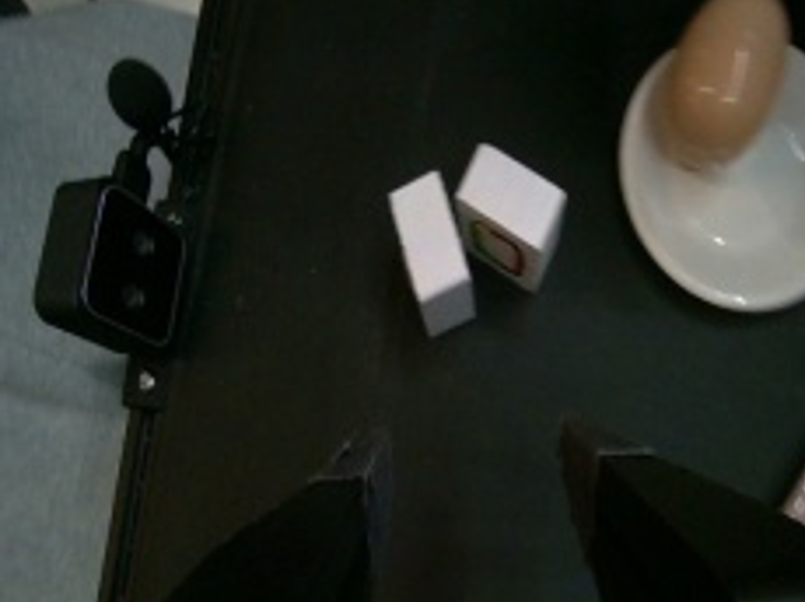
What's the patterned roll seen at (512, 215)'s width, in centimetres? around 5.3 cm
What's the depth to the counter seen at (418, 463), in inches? around 11.2 in
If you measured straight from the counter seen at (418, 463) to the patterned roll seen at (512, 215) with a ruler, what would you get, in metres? around 0.105 m
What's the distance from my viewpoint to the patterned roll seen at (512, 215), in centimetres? around 26.9 cm
